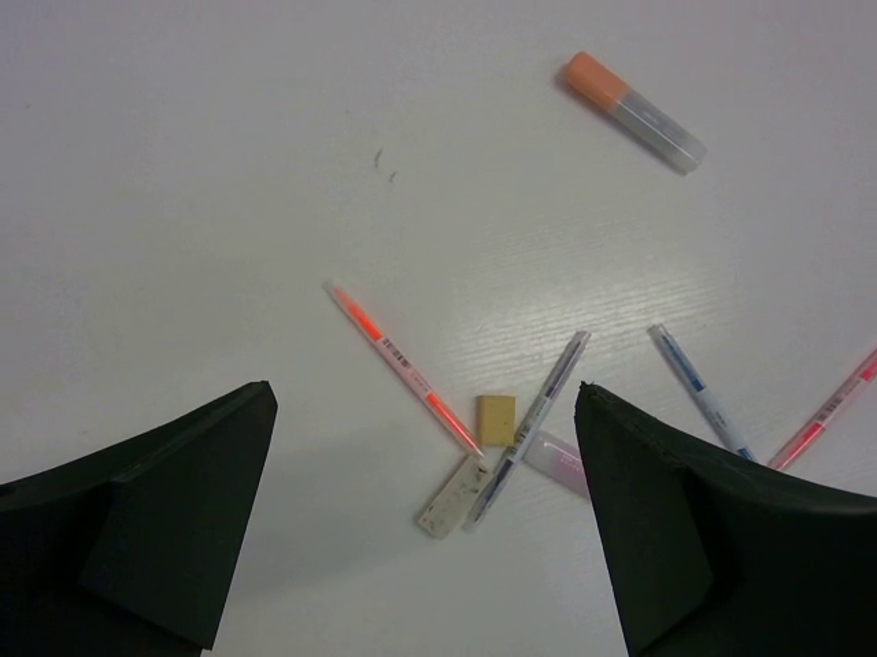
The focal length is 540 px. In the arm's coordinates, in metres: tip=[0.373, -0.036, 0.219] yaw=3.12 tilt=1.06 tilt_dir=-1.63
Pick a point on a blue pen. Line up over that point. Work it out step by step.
Blue pen: pixel (552, 386)
Going straight down, the gripper lands at: (408, 414)
Offset right in the picture ~ 0.098 m
Offset up in the picture ~ 0.018 m
Picture right, in the arm's axes = (cos(yaw), sin(yaw)) = (cos(3.12), sin(3.12)) = (-1.000, 0.022)
Picture up, in the arm's axes = (-sin(yaw), cos(yaw)) = (-0.022, -1.000)
Move = offset right * picture right + offset up * picture up = 0.098 * (-1.000, 0.022) + 0.018 * (-0.022, -1.000) = (-0.098, -0.016) m
New position = tip + move = (0.373, -0.036) + (-0.098, -0.016) = (0.275, -0.052) m
Length of the move = sqrt((-0.098)**2 + (-0.016)**2) = 0.099 m
Lined up before moving (within 0.02 m)? 0.099 >= 0.02, so no
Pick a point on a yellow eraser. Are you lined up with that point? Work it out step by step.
Yellow eraser: pixel (495, 407)
Going straight down, the gripper lands at: (408, 414)
Offset right in the picture ~ 0.057 m
Offset up in the picture ~ 0.004 m
Picture right, in the arm's axes = (cos(yaw), sin(yaw)) = (cos(3.12), sin(3.12)) = (-1.000, 0.022)
Picture up, in the arm's axes = (-sin(yaw), cos(yaw)) = (-0.022, -1.000)
Move = offset right * picture right + offset up * picture up = 0.057 * (-1.000, 0.022) + 0.004 * (-0.022, -1.000) = (-0.057, -0.003) m
New position = tip + move = (0.373, -0.036) + (-0.057, -0.003) = (0.316, -0.039) m
Length of the move = sqrt((-0.057)**2 + (-0.003)**2) = 0.057 m
Lined up (within 0.02 m)? 0.057 >= 0.02, so no
